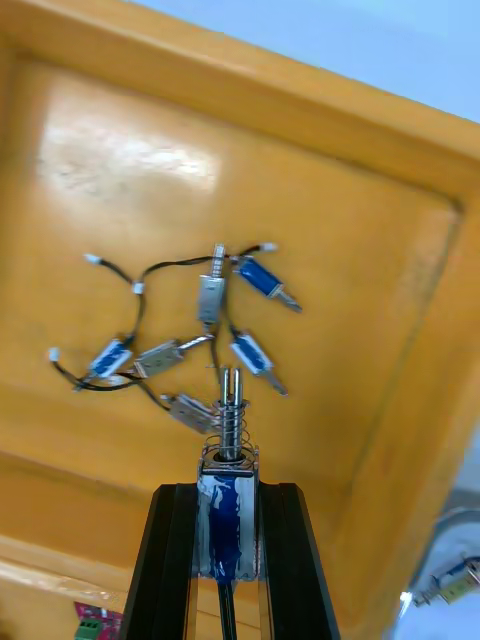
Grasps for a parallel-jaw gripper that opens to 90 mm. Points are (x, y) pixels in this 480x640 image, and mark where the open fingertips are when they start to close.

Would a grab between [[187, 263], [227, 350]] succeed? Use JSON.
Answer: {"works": false, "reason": "blocked"}

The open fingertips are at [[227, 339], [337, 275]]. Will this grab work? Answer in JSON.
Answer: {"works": false, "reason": "blocked"}

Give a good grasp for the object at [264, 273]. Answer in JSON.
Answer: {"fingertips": [[181, 284], [240, 308]]}

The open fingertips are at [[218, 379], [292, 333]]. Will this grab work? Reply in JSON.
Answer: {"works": true}

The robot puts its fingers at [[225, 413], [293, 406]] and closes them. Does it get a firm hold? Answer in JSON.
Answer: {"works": false, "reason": "misses"}

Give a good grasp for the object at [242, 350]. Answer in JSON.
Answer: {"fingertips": [[233, 371], [275, 339]]}

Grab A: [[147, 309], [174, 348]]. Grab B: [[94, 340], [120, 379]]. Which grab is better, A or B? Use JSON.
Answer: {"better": "B", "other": "misses"}

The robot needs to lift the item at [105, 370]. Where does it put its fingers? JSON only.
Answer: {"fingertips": [[112, 326], [117, 381]]}

